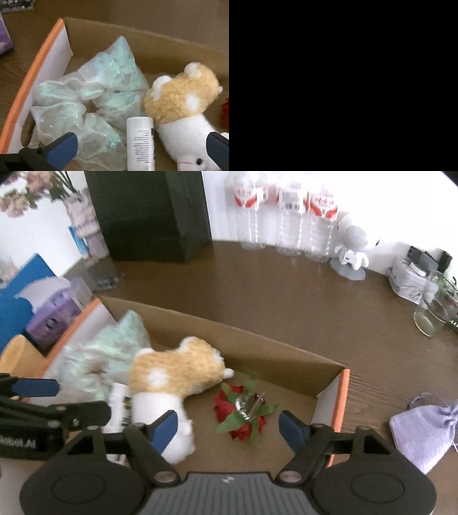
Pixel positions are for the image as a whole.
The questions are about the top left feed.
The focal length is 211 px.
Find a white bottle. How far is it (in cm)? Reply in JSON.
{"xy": [140, 153], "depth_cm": 20.3}
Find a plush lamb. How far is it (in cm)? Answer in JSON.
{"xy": [184, 116], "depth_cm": 21.0}
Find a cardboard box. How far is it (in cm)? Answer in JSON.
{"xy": [99, 34], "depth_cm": 24.9}
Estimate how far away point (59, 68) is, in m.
0.25
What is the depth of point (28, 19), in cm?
31.6
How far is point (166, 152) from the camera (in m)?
0.24
